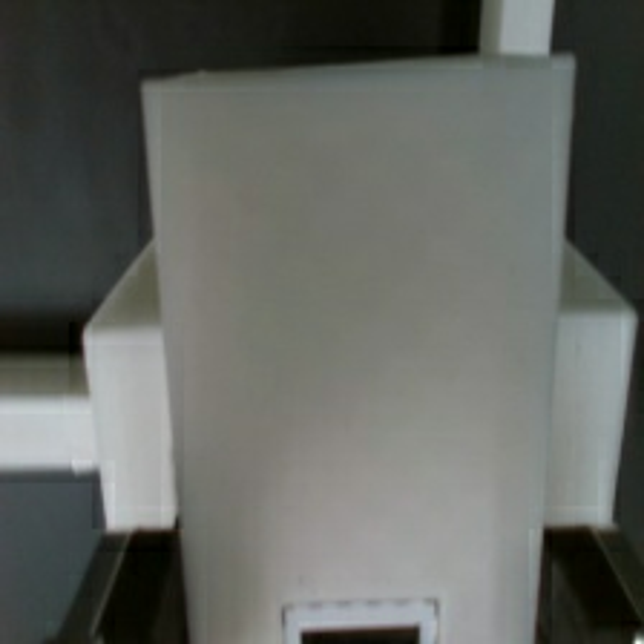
1. What's the 3D distance pixel x=311, y=27 to pixel x=27, y=309?
[1] 17.1 centimetres
[2] 29.7 centimetres
[3] 9.9 centimetres
[4] 5.7 centimetres
[1] 17.1 centimetres
2. What's the distance to pixel x=464, y=33 from the camera position?
[1] 10.9 centimetres
[2] 21.4 centimetres
[2] 21.4 centimetres
3. Calculate the distance from pixel x=251, y=41 to pixel x=44, y=248.
[1] 33.3 centimetres
[2] 12.4 centimetres
[3] 20.3 centimetres
[2] 12.4 centimetres
4. I need the actual distance from pixel x=50, y=96 to pixel x=464, y=33, not the on-screen one.
[1] 13.1 centimetres
[2] 20.0 centimetres
[2] 20.0 centimetres
5. Can you tell how far pixel x=311, y=27 is from the camera?
[1] 46.0 centimetres
[2] 21.4 centimetres
[3] 31.4 centimetres
[2] 21.4 centimetres
6. what depth is pixel x=27, y=309 at
[1] 47.3 centimetres
[2] 92.4 centimetres
[3] 12.4 centimetres
[4] 24.2 centimetres
[4] 24.2 centimetres
7. Estimate how far from the lens pixel x=50, y=96 is.
[1] 22.2 centimetres
[2] 14.0 centimetres
[1] 22.2 centimetres
